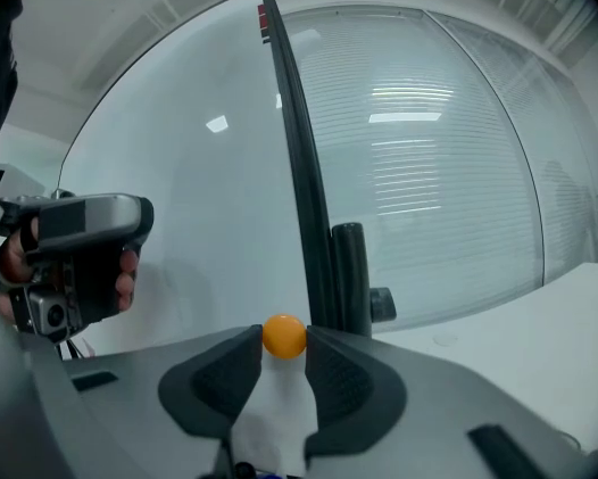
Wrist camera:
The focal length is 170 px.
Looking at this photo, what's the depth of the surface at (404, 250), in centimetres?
46.8 centimetres.

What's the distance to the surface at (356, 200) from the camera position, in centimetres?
49.5 centimetres.

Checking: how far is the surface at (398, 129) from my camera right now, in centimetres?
46.1 centimetres.

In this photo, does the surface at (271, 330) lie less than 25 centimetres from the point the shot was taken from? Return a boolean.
True

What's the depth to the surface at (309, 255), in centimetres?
12.1 centimetres.

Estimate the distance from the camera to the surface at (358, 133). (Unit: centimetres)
48.3 centimetres.

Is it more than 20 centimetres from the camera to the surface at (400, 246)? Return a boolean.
True

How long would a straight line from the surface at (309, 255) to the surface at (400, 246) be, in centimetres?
45.4 centimetres.

